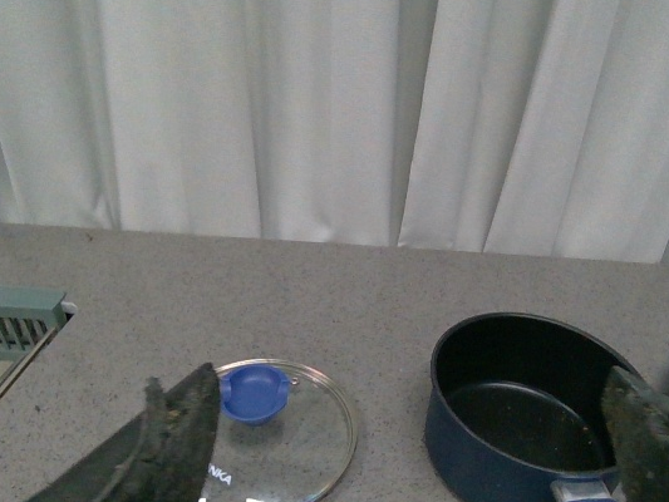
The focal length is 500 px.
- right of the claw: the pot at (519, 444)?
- yep
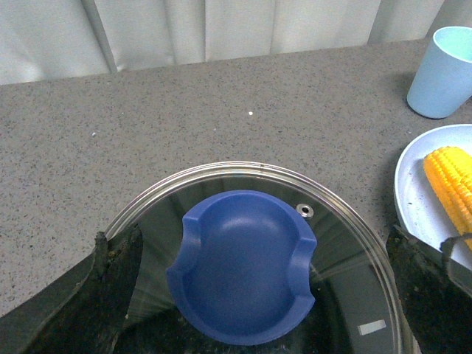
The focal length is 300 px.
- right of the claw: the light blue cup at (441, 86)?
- yep
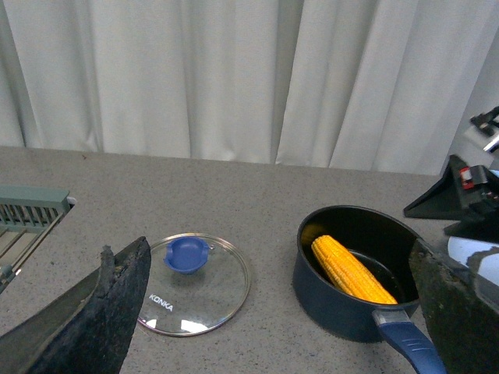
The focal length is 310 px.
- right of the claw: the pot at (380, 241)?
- yep
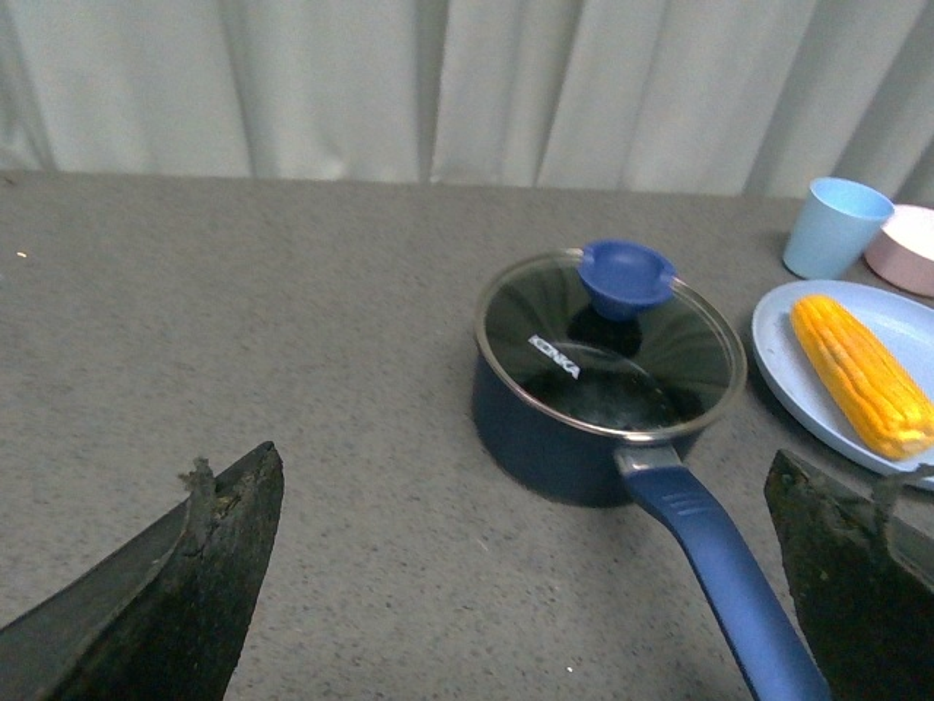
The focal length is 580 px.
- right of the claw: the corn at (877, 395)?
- yep
